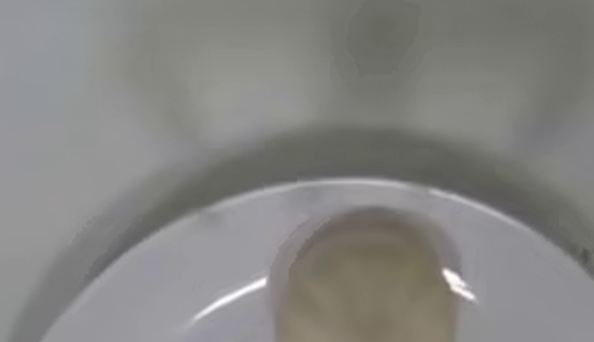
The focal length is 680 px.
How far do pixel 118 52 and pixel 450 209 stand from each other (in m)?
0.16

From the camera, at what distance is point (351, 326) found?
0.969ft

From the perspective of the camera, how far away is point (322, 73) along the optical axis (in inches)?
12.02

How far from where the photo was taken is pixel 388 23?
12.10 inches

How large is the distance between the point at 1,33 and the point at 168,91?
75 mm

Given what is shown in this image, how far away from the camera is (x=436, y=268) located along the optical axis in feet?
0.97

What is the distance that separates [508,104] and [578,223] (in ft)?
0.21

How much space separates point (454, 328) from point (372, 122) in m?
0.10

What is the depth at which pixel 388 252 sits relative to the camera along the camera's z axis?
294 mm

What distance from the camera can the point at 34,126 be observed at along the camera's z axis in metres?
0.30

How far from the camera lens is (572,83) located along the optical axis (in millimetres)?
310

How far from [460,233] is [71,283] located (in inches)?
6.76

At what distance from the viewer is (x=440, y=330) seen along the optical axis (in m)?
0.30

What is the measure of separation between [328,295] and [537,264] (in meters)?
0.09

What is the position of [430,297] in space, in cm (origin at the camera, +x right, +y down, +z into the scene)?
(6.0, 5.6, 29.5)

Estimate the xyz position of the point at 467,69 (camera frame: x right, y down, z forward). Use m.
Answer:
(0.079, -0.047, 0.308)

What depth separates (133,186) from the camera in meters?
0.30

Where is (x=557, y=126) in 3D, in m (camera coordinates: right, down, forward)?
(0.122, -0.021, 0.309)
